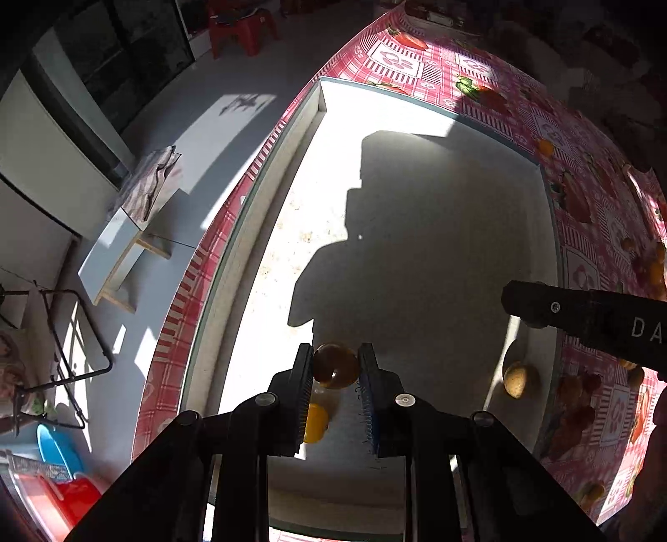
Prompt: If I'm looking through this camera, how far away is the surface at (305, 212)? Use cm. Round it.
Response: 16 centimeters

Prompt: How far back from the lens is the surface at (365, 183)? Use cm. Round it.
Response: 17 centimeters

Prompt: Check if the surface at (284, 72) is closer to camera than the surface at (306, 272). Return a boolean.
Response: False

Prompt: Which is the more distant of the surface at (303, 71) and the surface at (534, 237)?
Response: The surface at (303, 71)

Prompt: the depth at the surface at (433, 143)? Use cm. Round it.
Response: 18 centimeters

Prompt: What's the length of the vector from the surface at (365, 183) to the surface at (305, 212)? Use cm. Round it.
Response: 5 centimeters

